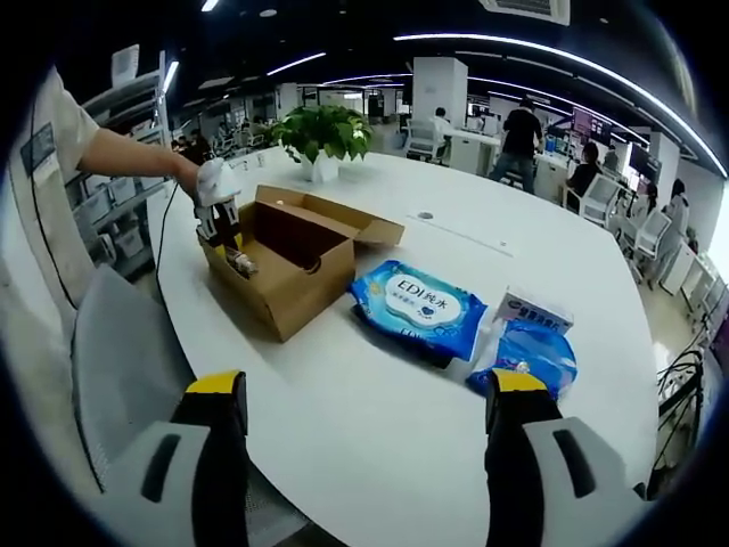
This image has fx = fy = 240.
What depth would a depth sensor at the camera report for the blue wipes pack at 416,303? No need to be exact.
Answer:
31 centimetres.
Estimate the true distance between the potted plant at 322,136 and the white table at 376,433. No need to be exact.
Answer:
80 centimetres.
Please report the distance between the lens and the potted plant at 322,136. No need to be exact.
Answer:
70 centimetres.
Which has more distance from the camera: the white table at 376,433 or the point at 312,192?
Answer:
The point at 312,192.
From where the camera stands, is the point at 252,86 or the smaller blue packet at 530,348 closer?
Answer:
The smaller blue packet at 530,348.
